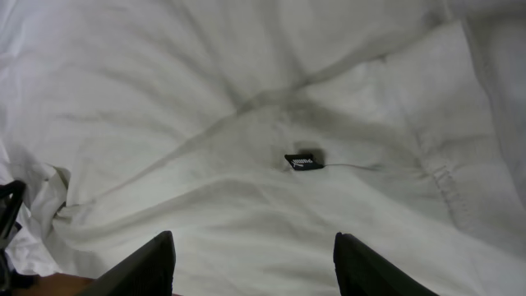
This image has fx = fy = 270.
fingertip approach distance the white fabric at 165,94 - 4.6 inches
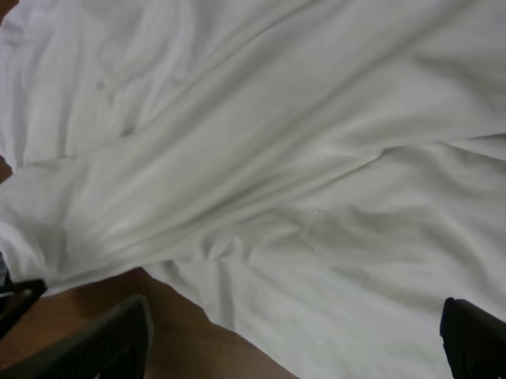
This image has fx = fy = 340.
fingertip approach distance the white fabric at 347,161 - 5.1 inches
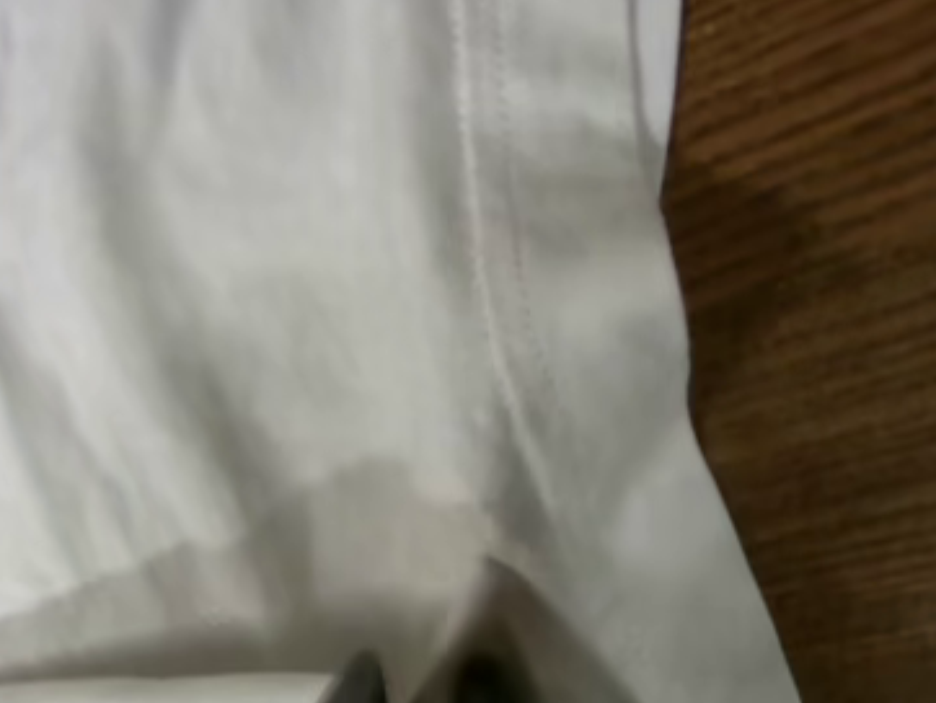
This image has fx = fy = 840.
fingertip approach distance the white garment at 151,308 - 2.8 inches
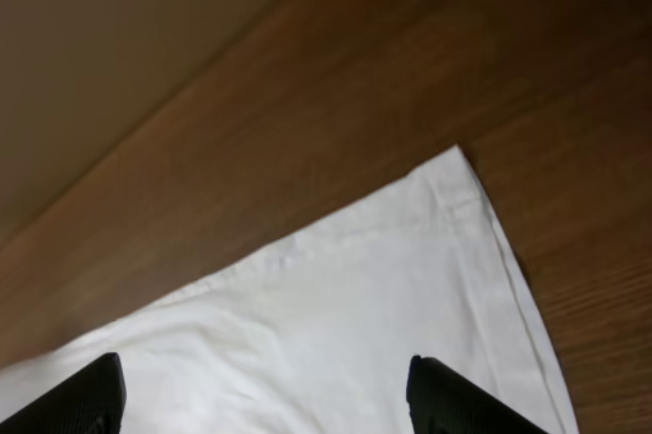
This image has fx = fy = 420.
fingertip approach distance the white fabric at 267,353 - 7.5 inches
